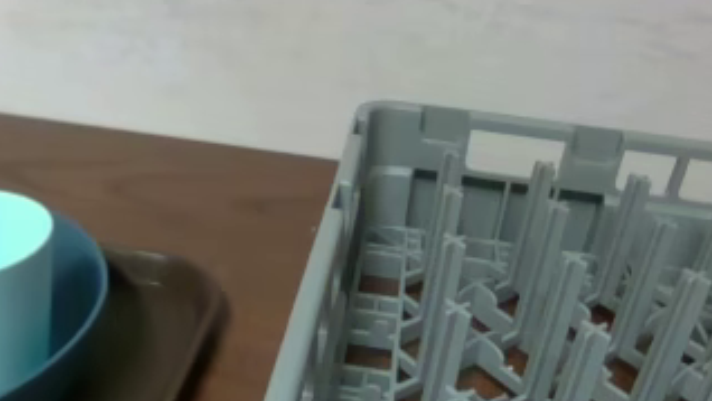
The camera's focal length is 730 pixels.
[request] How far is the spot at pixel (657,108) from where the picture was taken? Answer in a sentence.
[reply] The camera's distance to the spot at pixel (657,108) comes out to 58.2cm.
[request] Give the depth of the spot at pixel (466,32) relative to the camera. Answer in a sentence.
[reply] The photo places the spot at pixel (466,32) at a depth of 57.5cm.
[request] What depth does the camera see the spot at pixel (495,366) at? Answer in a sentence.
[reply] Seen from the camera, the spot at pixel (495,366) lies at a depth of 37.1cm.
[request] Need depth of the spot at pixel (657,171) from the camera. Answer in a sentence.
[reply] The range from the camera to the spot at pixel (657,171) is 59.7cm.
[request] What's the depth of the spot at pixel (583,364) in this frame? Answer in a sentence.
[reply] From where the picture was taken, the spot at pixel (583,364) is about 27.9cm away.
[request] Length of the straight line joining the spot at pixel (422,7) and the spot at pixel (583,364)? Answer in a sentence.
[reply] The straight-line distance between the spot at pixel (422,7) and the spot at pixel (583,364) is 36.1cm.
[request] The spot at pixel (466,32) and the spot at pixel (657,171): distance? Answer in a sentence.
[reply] The real-world distance between the spot at pixel (466,32) and the spot at pixel (657,171) is approximately 19.0cm.
